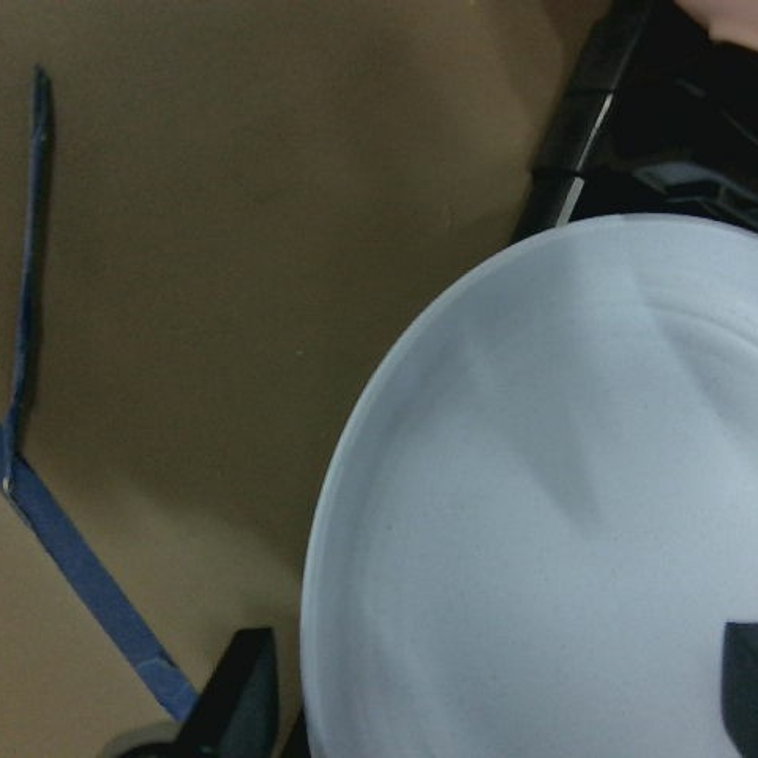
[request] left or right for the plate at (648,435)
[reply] Right
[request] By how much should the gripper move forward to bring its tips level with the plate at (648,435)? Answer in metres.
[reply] 0.049 m
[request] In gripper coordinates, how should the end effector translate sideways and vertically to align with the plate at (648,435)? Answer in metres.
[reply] Right: 0.047 m, then up: 0.038 m
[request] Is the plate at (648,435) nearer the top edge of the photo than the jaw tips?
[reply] Yes
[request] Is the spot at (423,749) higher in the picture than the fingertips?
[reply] No
